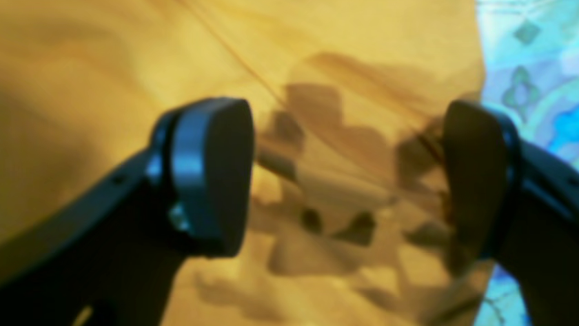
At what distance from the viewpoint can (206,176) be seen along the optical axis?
79 millimetres

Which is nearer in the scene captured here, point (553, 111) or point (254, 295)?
point (553, 111)

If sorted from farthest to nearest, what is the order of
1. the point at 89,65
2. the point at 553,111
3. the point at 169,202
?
1. the point at 89,65
2. the point at 553,111
3. the point at 169,202

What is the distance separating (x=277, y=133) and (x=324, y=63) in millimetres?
33

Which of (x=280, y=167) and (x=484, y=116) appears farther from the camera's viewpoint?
(x=280, y=167)

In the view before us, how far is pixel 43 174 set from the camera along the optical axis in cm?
18.4

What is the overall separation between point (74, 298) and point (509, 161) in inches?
3.22

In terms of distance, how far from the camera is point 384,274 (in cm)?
15.0

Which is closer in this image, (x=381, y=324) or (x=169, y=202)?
(x=169, y=202)

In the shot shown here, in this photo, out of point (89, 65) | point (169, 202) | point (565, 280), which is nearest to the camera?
point (565, 280)

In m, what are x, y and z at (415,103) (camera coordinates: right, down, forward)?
(0.047, -0.022, 0.134)

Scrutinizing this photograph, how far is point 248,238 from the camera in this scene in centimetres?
16.3

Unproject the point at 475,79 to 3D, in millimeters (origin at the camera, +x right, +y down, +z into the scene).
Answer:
(68, -30, 128)

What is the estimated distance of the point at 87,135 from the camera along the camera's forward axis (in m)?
0.174

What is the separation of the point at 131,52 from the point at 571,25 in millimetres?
167

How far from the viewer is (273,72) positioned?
0.146 m

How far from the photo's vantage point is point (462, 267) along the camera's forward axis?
0.142 meters

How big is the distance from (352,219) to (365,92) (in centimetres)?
5.0

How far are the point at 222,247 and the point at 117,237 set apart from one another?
0.074 feet

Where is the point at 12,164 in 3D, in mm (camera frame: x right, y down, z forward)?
(-124, 0, 188)

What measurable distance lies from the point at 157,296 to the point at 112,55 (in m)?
0.114

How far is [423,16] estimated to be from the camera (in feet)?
0.420

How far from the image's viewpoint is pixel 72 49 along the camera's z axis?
168mm
